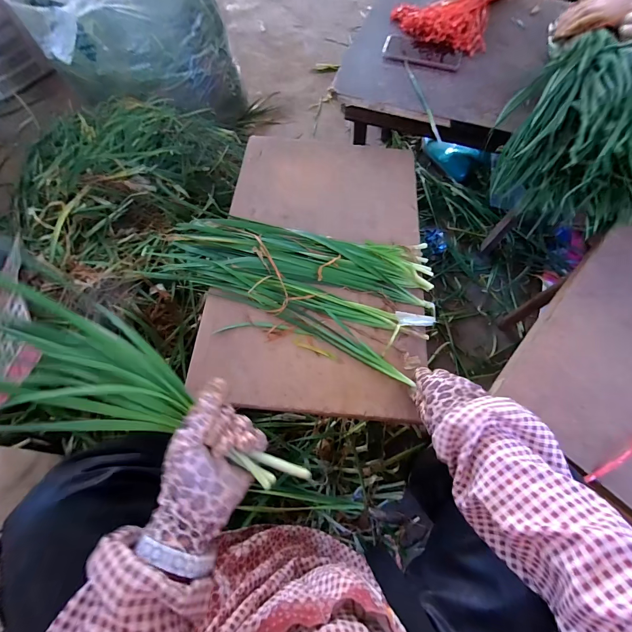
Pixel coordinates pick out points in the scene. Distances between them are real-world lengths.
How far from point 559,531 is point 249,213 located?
0.573 metres

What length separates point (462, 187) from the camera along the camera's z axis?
1.036m

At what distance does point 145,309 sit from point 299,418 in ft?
1.328

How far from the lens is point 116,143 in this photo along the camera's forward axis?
78.4 cm

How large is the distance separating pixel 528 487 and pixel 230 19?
203.1 centimetres

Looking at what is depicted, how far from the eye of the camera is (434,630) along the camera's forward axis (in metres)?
0.313

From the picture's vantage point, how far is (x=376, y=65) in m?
0.679

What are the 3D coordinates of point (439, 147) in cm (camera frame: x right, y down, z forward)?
(43.2, -59.0, 111.1)

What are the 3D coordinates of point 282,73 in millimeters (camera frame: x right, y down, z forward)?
(-139, -1000, 1311)

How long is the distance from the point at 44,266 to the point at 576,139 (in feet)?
3.229

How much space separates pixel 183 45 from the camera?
92.5 cm

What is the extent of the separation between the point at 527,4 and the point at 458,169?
1.297 ft

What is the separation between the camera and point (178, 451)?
0.900 ft

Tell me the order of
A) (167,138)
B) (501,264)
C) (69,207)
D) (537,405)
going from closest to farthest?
1. (537,405)
2. (69,207)
3. (167,138)
4. (501,264)

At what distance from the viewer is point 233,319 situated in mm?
491

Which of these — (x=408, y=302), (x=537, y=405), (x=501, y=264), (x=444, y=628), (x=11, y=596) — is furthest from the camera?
(x=501, y=264)

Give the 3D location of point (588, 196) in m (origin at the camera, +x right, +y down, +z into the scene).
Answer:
(0.464, -0.204, 0.541)

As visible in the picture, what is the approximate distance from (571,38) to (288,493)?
1.068 m

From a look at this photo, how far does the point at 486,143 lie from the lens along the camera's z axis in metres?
0.626

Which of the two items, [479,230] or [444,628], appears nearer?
[444,628]

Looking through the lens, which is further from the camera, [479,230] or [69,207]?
[479,230]

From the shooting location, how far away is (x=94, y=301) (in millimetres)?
633

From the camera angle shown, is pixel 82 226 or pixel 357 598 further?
pixel 82 226
